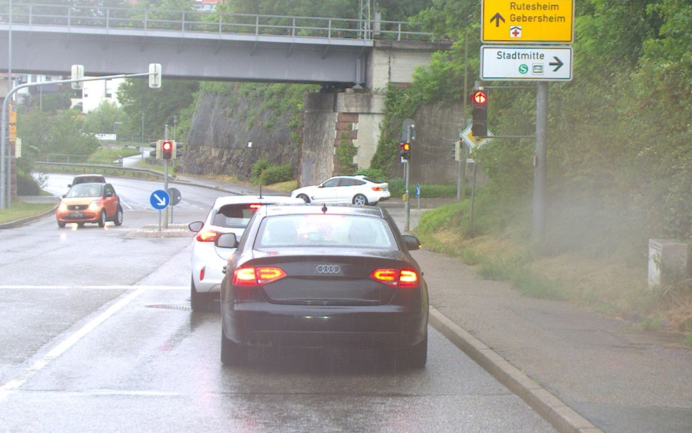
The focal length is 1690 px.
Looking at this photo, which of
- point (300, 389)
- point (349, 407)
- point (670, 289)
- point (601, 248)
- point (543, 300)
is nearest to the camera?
point (349, 407)

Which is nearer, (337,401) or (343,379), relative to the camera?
(337,401)

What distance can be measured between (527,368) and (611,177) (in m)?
15.3

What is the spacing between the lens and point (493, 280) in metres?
24.7

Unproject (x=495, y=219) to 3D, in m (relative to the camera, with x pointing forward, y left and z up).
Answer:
(39.86, -3.50, -0.07)

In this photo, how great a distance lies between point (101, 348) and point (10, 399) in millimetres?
3680

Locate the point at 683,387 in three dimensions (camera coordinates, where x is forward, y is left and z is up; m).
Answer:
(12.22, -2.43, -1.22)

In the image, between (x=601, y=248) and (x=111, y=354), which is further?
(x=601, y=248)

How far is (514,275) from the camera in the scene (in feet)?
86.8

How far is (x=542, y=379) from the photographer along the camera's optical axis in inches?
478

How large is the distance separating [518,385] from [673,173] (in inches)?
374

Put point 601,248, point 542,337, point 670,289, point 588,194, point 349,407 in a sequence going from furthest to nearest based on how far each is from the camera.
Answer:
point 588,194 → point 601,248 → point 670,289 → point 542,337 → point 349,407

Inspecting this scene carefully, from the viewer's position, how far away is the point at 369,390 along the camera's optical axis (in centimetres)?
1368

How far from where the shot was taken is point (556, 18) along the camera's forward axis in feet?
96.2

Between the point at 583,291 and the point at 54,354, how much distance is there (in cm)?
1037

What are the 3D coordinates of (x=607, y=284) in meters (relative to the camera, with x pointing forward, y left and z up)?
(22.22, -3.42, -0.89)

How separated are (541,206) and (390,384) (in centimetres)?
2033

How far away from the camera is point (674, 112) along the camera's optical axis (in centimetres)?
2278

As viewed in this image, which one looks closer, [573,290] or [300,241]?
[300,241]

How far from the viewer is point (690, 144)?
21.2m

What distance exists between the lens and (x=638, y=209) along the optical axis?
25047 millimetres

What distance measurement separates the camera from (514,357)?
13.7 metres

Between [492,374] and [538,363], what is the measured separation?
37cm
